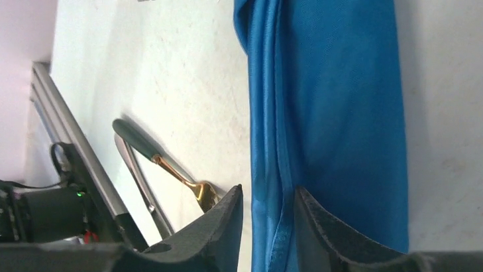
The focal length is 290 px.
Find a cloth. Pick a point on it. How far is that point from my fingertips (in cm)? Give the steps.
Where the fingertips would meet: pixel (267, 192), depth ≈ 14.9 cm
Cloth: pixel (320, 44), depth ≈ 14.3 cm
Ahead = object depth - fingertip depth = 14.3 - 14.9 = -0.6 cm
Right of the fingertips ≈ 2.6 cm
Down from the fingertips ≈ -7.4 cm
Straight-line distance = √(ahead² + right² + down²) = √((-0.6)² + 2.6² + (-7.4)²) = 7.9 cm
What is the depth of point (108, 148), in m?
0.327
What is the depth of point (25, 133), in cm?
55.9
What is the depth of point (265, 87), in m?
0.152
